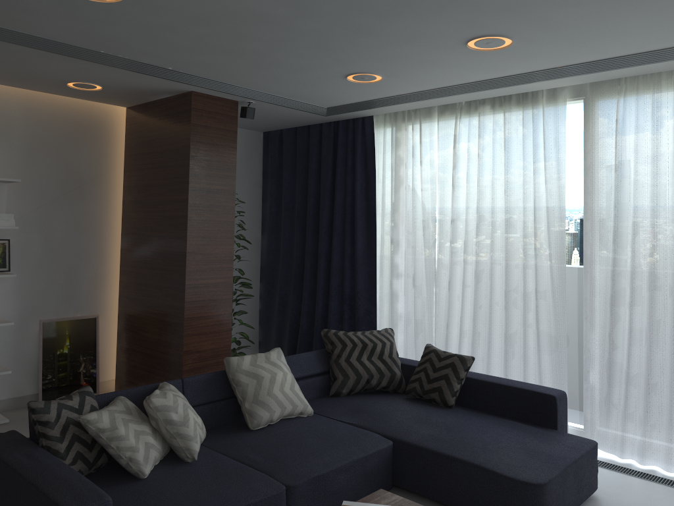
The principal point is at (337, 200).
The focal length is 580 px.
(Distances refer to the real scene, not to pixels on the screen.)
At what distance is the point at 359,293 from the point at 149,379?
6.41ft

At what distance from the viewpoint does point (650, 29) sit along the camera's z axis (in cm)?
300

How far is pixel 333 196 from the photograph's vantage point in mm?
5750

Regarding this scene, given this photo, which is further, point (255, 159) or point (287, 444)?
point (255, 159)

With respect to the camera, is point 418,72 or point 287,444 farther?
point 418,72

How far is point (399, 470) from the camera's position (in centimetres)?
331

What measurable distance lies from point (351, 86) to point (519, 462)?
2692 millimetres

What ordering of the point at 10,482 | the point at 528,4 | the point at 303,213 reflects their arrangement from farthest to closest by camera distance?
1. the point at 303,213
2. the point at 528,4
3. the point at 10,482

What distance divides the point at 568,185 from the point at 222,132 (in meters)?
2.73

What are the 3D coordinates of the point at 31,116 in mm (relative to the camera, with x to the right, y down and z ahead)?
(-2506, -696, 4776)

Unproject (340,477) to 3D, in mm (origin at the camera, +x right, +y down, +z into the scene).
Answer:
(18, 1402, 2954)

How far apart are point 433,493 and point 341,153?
3.25 meters

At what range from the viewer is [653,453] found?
12.3 feet

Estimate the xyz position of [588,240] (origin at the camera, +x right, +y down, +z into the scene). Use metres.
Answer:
(1.81, 0.29, 4.19)

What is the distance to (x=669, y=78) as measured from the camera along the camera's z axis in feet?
12.5

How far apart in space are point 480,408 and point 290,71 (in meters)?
2.60

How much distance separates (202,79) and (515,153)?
2445 millimetres

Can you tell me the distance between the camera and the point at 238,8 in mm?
2831

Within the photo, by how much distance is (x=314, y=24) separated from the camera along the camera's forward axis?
303 centimetres

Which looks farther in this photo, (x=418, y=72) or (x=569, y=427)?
(x=569, y=427)

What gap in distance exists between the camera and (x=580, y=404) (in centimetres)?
420

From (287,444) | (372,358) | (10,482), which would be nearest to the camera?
(10,482)

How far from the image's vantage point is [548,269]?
14.2 feet
